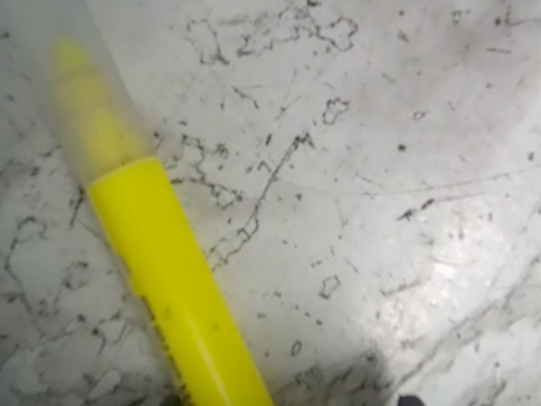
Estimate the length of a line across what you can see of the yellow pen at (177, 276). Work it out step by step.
True size ≈ 1.4 cm
Edges: (137, 295), (206, 263)
Size in pixels = √((206 - 137)² + (295 - 263)²) = 76 px
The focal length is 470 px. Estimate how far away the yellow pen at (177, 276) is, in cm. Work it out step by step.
Depth = focal length · true size / size in pixels = 470 · 1.4 / 76 = 8.7 cm
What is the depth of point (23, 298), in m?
0.095
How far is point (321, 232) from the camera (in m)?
0.102
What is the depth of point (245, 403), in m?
0.088
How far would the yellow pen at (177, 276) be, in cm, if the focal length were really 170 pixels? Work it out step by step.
Depth = focal length · true size / size in pixels = 170 · 1.4 / 76 = 3.1 cm
